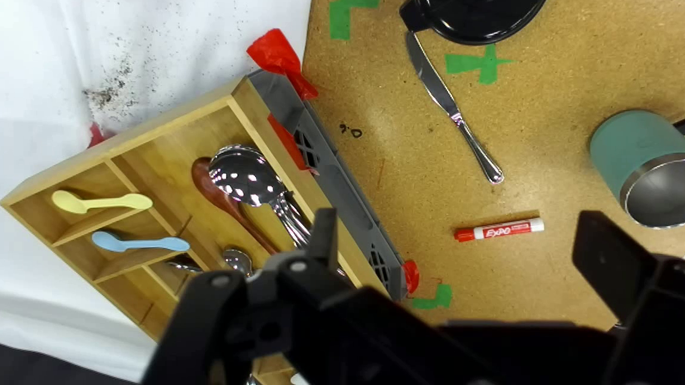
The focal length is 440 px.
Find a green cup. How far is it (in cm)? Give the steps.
Location: (665, 185)
Endpoints: (662, 227), (669, 122)
Apparent span = √((669 − 662)² + (227 − 122)²) = 105 px
Real span ≈ 11.6 cm
Depth = focal length × real span / apparent span = 440 × 11.6 / 105 = 48.6 cm
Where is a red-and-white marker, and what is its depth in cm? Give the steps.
Location: (529, 225)
Endpoints: (454, 236), (543, 223)
Apparent span = √((543 − 454)² + (236 − 223)²) = 90 px
Real span ≈ 12.6 cm
Depth = focal length × real span / apparent span = 440 × 12.6 / 90 = 61.6 cm
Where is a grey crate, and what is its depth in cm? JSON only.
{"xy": [293, 112], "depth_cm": 52.2}
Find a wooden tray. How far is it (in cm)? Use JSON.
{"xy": [139, 162], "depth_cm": 46.8}
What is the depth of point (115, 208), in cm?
49.6
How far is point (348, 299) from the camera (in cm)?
9.4
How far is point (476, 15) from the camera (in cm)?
41.2
